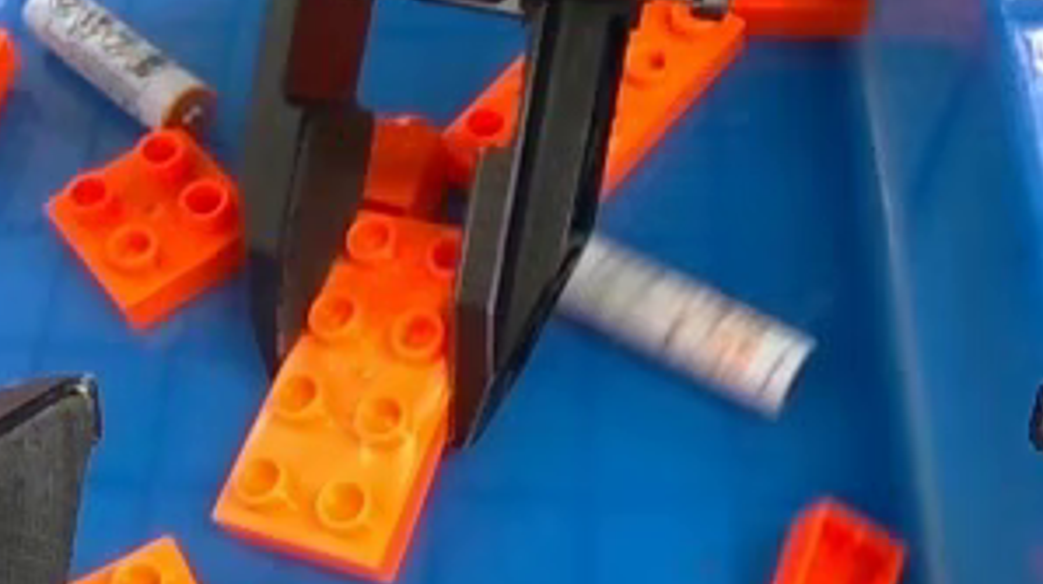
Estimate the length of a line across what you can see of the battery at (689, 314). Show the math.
True span ~ 1.5 cm
Edges: (666, 363), (705, 284)
Span in pixels = sqrt((705 - 666)**2 + (363 - 284)**2) = 88 px
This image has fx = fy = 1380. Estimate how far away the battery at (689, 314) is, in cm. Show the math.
Depth = focal length * true span / span in pixels = 1380 * 1.5 / 88 = 23.5 cm
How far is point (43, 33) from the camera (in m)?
0.273
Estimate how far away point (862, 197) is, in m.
0.244
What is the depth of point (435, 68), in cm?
26.9
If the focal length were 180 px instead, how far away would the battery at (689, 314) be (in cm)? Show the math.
Depth = focal length * true span / span in pixels = 180 * 1.5 / 88 = 3.1 cm
